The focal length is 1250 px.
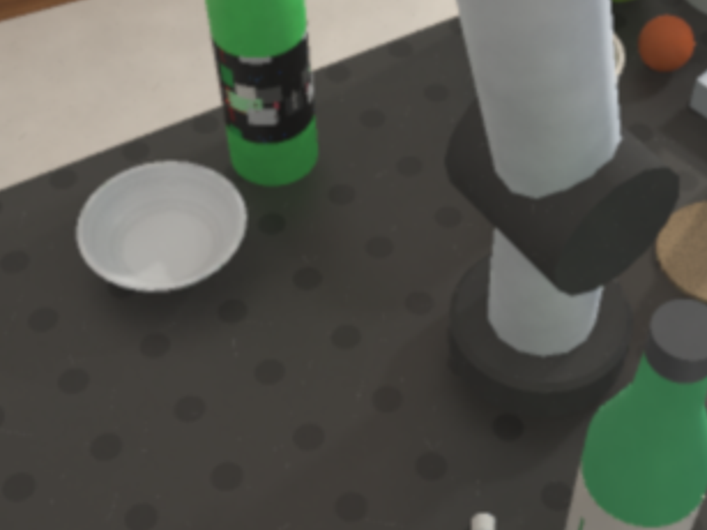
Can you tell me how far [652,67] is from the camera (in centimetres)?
90.5

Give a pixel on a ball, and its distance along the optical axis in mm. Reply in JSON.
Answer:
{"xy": [666, 42], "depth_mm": 885}

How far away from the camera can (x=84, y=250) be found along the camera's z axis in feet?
2.603

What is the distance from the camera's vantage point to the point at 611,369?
0.720 meters

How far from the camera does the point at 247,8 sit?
0.743m

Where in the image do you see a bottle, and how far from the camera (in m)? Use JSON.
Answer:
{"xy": [643, 471], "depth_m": 0.539}

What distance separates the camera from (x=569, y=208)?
0.598 meters

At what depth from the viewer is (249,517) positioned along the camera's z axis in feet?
2.310

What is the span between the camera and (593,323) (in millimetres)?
730
